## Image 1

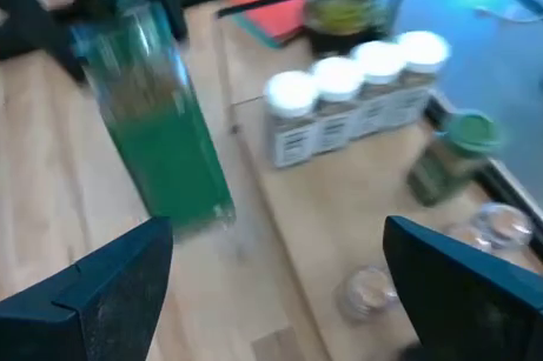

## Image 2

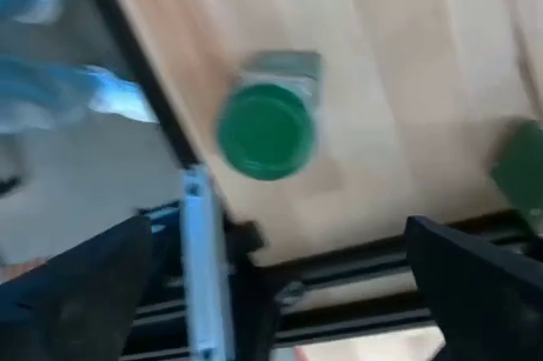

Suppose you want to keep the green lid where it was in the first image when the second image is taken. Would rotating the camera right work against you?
yes

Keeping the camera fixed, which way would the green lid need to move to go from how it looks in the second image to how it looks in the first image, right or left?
right

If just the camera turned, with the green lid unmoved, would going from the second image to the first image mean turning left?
yes

